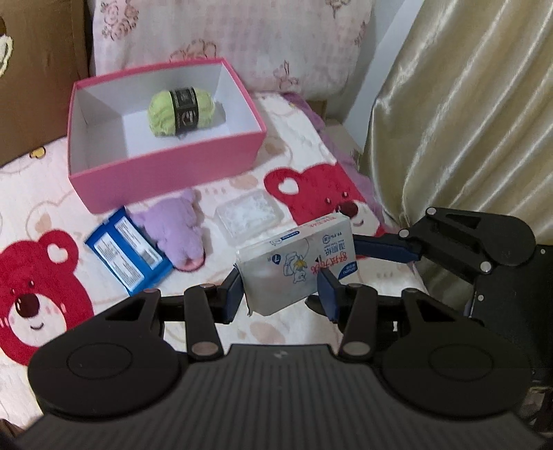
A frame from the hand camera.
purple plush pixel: (176, 228)
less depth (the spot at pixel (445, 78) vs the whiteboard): Not in view.
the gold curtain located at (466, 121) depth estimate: 52.3 cm.
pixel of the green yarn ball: (181, 113)
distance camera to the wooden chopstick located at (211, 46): No wooden chopstick in this image.
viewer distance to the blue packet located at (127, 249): 32.0 cm.
